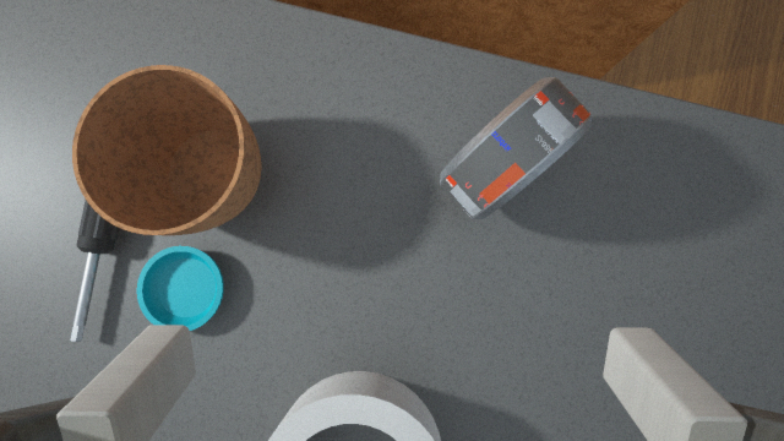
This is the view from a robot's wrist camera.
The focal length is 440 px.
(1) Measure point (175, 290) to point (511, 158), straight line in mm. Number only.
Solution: 224
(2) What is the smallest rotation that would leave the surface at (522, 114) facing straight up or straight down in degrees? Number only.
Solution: 2
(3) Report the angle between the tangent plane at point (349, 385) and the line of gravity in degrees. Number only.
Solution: 0
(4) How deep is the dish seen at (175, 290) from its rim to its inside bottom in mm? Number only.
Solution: 9
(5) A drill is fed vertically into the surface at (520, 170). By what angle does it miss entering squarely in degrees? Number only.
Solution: 25
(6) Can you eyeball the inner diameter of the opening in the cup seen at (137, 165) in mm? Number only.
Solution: 84
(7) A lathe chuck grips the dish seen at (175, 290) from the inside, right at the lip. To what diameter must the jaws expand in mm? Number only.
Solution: 47
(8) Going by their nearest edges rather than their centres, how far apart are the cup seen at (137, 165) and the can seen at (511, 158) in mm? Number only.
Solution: 104
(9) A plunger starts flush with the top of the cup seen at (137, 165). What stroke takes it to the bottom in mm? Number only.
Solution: 67
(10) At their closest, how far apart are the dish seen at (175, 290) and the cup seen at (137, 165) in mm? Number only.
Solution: 13
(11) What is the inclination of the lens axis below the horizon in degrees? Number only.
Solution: 85
